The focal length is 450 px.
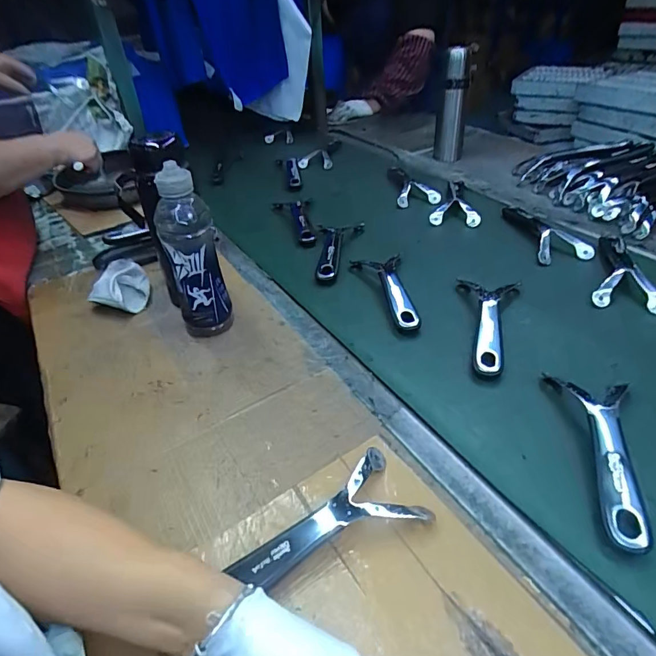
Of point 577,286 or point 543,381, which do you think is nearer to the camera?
point 543,381

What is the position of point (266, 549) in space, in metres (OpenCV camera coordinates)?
(-0.050, 0.183, 0.372)

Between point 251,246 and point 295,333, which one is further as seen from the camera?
point 251,246

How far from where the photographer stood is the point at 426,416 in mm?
489

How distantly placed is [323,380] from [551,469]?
0.256 meters

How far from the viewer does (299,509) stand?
41.8 cm

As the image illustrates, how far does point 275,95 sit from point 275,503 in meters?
1.416

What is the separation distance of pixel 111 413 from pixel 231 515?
22.5 centimetres

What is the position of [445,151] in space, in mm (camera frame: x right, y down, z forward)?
(292, -439, 1129)

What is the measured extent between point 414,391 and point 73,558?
1.159 feet

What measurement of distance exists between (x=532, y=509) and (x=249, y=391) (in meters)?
0.321

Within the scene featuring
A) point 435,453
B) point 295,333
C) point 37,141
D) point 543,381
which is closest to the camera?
point 435,453

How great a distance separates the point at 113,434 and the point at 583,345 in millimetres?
572

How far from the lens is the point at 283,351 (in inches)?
23.36

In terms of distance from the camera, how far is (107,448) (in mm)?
500

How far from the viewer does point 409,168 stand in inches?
43.59

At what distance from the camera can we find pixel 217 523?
1.366ft

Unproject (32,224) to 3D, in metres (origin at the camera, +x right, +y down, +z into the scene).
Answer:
(-0.568, -0.198, 0.867)

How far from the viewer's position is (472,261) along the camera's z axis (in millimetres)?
721

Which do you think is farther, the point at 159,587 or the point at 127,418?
the point at 127,418

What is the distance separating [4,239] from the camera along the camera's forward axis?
78.5 centimetres

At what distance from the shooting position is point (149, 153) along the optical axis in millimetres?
557

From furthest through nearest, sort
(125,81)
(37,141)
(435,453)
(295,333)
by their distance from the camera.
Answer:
1. (125,81)
2. (37,141)
3. (295,333)
4. (435,453)
